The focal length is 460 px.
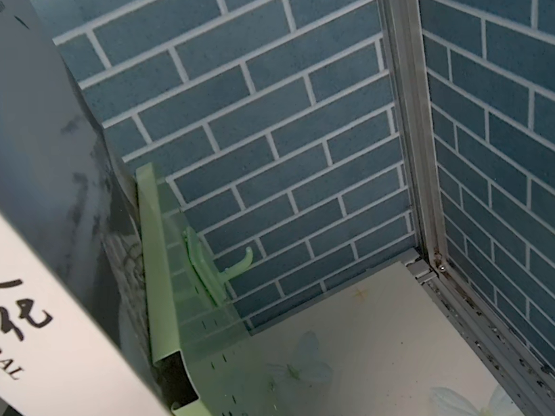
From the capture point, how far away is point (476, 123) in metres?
0.48

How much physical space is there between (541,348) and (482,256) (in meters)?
0.12

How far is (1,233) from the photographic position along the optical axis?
0.429 feet

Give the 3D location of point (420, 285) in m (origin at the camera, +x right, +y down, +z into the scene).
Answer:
(0.211, 0.109, 0.649)

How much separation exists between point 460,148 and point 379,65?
0.439 ft

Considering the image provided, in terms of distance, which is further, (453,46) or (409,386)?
(409,386)

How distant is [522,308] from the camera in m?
0.53

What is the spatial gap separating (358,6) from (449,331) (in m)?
0.38

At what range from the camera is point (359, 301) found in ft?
2.13

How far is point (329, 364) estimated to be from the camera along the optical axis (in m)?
0.59

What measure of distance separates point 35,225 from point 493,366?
0.54 metres

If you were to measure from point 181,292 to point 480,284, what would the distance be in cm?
52.4

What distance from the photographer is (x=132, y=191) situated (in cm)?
29.6

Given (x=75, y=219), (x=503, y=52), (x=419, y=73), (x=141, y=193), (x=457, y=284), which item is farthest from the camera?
(x=457, y=284)

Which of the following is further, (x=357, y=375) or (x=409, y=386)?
(x=357, y=375)

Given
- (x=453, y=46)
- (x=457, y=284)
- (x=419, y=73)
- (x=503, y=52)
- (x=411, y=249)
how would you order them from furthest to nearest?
(x=411, y=249) → (x=457, y=284) → (x=419, y=73) → (x=453, y=46) → (x=503, y=52)

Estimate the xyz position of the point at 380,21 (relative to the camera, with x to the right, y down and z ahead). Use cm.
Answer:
(12.0, -19.4, 53.5)

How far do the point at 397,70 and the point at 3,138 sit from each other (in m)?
0.47

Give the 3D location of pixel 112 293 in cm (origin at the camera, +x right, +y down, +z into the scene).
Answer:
(-6.5, 3.3, 18.3)

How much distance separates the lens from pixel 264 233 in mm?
627

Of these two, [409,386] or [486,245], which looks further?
[486,245]

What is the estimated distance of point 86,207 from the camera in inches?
7.68

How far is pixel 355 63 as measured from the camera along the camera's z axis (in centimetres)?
55.3
